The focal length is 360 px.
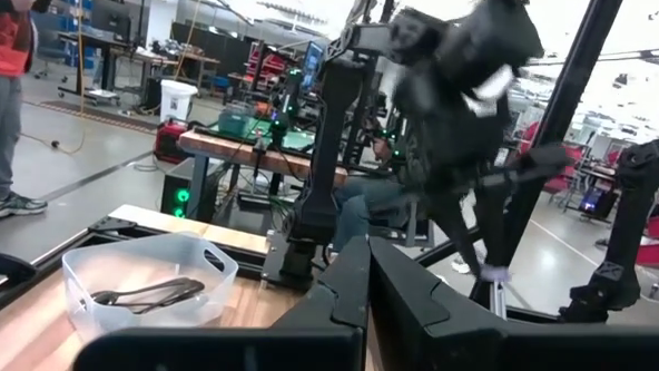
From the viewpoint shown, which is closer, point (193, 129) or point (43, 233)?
point (193, 129)

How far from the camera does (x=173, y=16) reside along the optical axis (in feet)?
15.492

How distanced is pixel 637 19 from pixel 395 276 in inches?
211.44

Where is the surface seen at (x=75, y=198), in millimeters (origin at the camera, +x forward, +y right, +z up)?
(2561, -1799, -96)

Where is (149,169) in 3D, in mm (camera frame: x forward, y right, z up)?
(3431, -1699, 146)

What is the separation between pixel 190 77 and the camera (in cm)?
491.1

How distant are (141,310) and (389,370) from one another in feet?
1.647

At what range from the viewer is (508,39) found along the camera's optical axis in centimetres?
28.1

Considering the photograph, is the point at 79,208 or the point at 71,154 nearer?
the point at 79,208

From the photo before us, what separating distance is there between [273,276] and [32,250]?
1966 millimetres

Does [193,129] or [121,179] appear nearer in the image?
[193,129]

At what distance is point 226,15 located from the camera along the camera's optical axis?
4.645 meters

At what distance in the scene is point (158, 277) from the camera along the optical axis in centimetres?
58.6

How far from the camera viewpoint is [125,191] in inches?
113.62

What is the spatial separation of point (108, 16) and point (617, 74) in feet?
21.363

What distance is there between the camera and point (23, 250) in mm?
1915

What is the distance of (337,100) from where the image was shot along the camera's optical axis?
62.0 cm
